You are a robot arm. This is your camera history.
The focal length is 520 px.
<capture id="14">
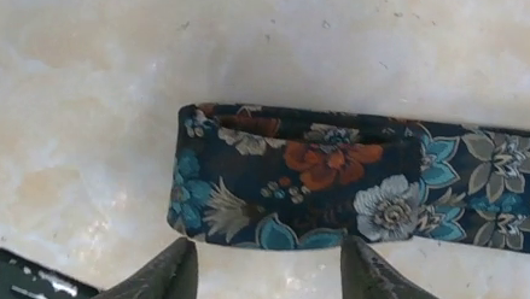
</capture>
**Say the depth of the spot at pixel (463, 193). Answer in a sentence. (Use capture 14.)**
The distance between the lens and the spot at pixel (463, 193) is 20.2 cm.

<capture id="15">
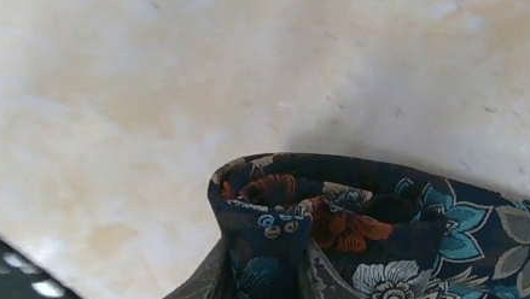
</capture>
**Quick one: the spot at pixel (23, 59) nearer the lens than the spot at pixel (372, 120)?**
no

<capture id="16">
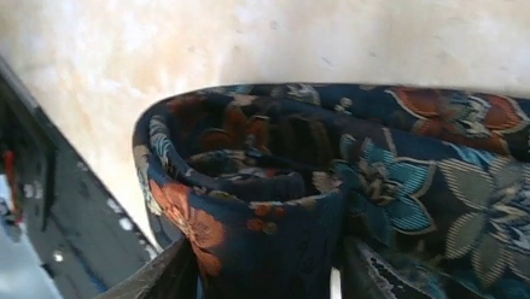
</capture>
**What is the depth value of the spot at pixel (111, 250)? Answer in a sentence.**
The spot at pixel (111, 250) is at a depth of 30.9 cm.

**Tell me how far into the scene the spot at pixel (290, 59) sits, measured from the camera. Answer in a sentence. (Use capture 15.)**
The spot at pixel (290, 59) lies at roughly 18.1 cm from the camera.

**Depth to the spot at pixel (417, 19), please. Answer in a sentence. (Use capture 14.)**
In camera coordinates, the spot at pixel (417, 19) has a depth of 20.3 cm.

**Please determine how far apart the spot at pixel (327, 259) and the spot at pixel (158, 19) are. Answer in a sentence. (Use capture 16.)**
Taking depth into account, the spot at pixel (327, 259) and the spot at pixel (158, 19) are 15.5 cm apart.

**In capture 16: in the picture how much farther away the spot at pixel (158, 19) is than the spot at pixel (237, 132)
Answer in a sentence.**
The additional distance from the camera to the spot at pixel (158, 19), beyond the spot at pixel (237, 132), is 7.6 cm.

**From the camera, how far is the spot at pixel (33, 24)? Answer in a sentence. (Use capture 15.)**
In camera coordinates, the spot at pixel (33, 24) has a depth of 20.3 cm.

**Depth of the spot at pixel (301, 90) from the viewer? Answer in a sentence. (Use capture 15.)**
Measured from the camera, the spot at pixel (301, 90) is 18.2 cm away.

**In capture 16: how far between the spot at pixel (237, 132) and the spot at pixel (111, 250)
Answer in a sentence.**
The distance separating the spot at pixel (237, 132) and the spot at pixel (111, 250) is roughly 17.9 cm.

